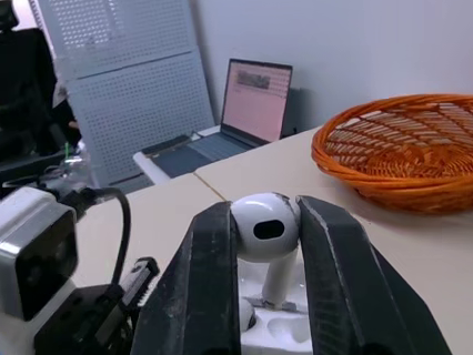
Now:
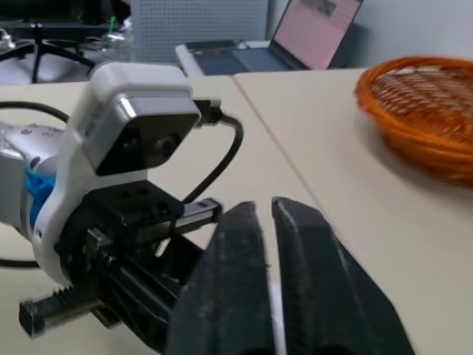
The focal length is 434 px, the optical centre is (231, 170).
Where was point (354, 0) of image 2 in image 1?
[285, 69]
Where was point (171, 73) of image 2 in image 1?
moved
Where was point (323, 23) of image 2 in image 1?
[263, 97]
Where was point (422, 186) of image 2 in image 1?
[405, 226]
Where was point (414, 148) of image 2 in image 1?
[385, 193]
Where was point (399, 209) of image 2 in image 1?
[391, 256]
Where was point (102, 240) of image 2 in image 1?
moved
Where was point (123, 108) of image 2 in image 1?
moved
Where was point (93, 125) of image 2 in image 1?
moved
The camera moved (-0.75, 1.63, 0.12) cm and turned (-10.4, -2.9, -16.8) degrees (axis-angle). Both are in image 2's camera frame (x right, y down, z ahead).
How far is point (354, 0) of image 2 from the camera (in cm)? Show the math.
Same point in image 1: (285, 69)
Lens distortion: small
Corrected for the turn = (285, 69) rotated by (10.4, 2.9, 16.8) degrees = (352, 6)
Parallax in y = 6 − 0 = 6 px, too small to triangulate
Depth ≈ 100.6 cm
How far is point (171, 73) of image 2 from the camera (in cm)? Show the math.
Same point in image 1: it moved, so can't triangulate
Depth ≈ 21.7 cm
